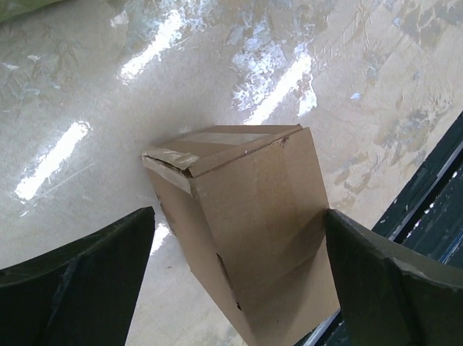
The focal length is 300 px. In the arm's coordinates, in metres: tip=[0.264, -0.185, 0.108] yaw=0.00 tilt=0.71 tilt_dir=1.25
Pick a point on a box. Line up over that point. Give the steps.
Box: pixel (239, 189)
Spot straight below the gripper: (237, 214)
Error right in the image ≈ -0.004 m
Error up in the image ≈ 0.018 m
Image right, in the arm's axes = (cos(yaw), sin(yaw)) = (cos(0.00), sin(0.00)) = (1.000, 0.000)
Image up, in the arm's axes = (-sin(yaw), cos(yaw)) = (0.000, 1.000)
Move = error right × image right + error up × image up = -0.004 × (1.000, 0.000) + 0.018 × (0.000, 1.000) = (-0.004, 0.018) m
New position = tip + move = (0.264, -0.185) + (-0.004, 0.018) = (0.260, -0.167) m
Length of the move = √((-0.004)² + 0.018²) = 0.018 m
Lined up to begin with (within 0.02 m)? 0.018 < 0.02, so yes
